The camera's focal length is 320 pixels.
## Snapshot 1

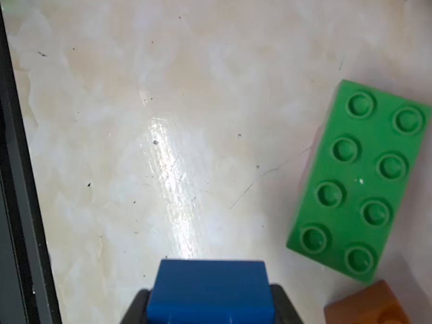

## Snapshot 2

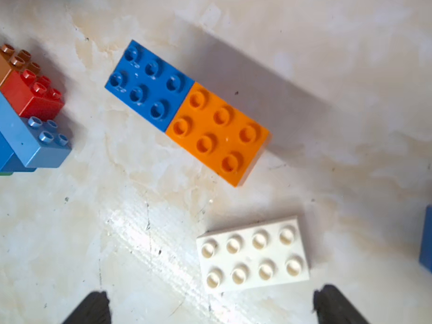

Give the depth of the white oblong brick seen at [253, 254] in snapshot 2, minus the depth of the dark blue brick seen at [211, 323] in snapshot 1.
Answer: 0.115 metres
